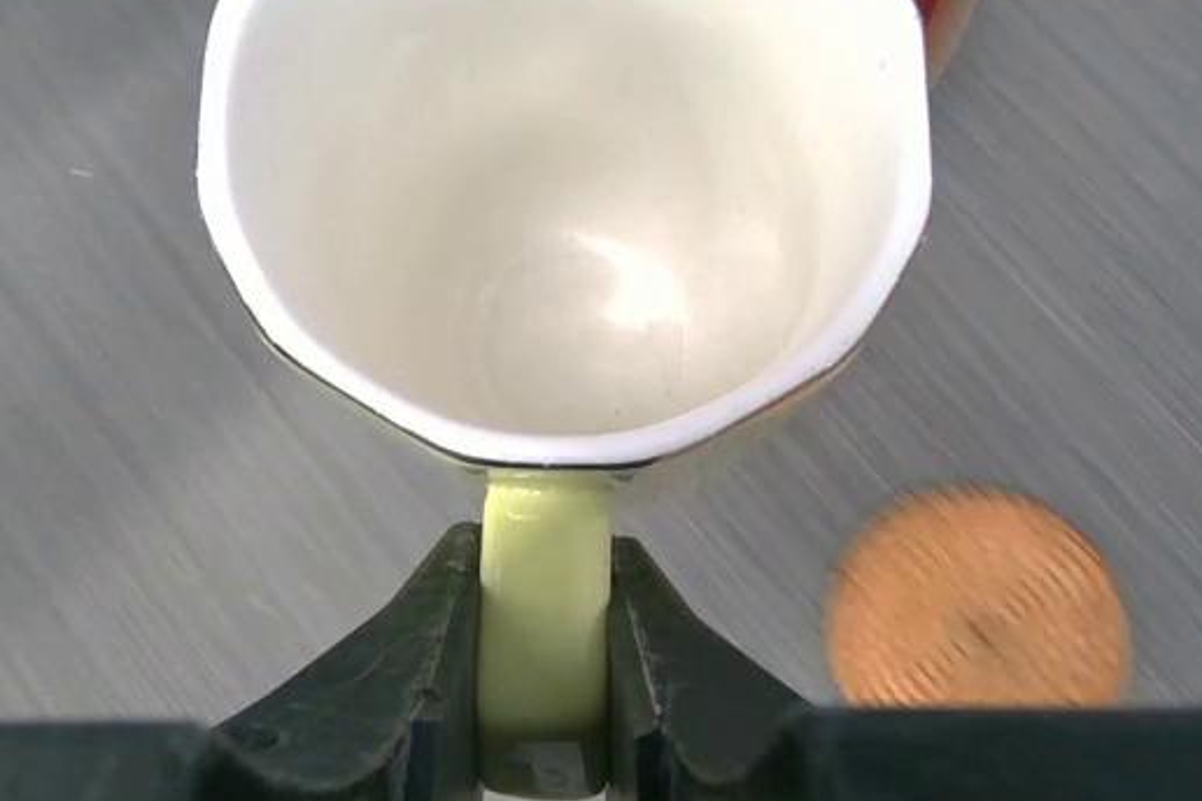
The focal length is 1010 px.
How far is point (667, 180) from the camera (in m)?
0.156
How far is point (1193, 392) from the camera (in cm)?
38.0
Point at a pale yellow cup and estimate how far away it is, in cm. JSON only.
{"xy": [567, 75], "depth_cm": 14.6}
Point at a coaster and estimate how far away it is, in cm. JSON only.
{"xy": [979, 618], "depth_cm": 37.4}
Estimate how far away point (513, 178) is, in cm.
15.7
